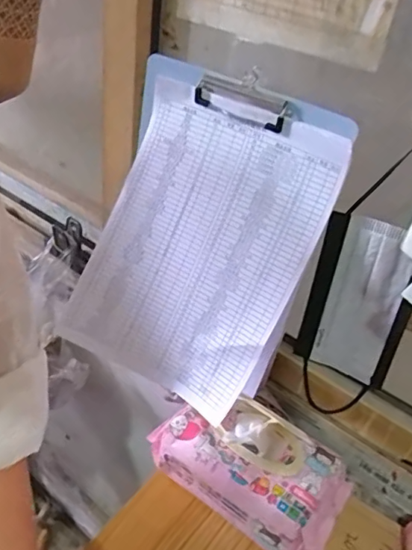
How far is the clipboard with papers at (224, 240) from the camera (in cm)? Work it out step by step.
Edge pixels: (313, 105), (205, 419)
Physical size ≈ 33.3 cm
Apparent size = √((313 - 205)² + (419 - 105)²) = 332 px
Focal length ≈ 510 px
Depth = focal length · physical size / apparent size = 510 · 33.3 / 332 = 51.2 cm
